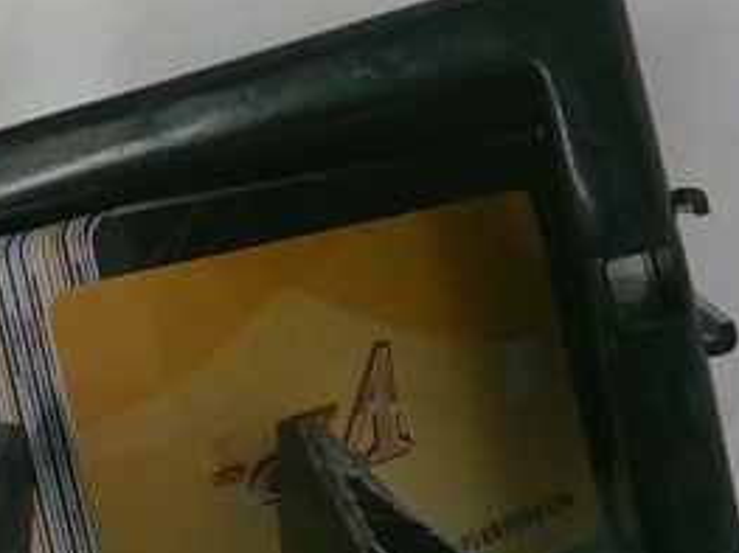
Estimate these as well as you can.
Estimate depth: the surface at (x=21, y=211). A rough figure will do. Around 14cm.
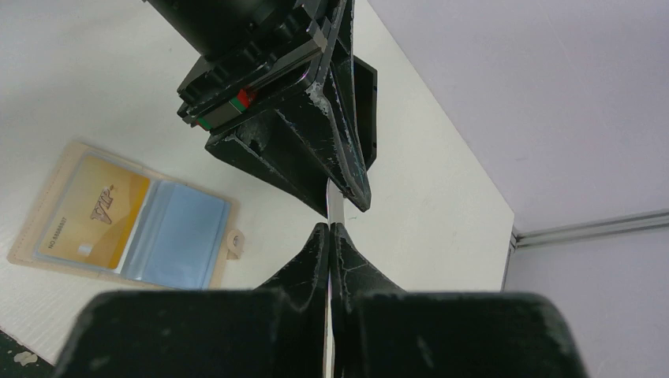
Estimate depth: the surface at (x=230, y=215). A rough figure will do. Around 36cm.
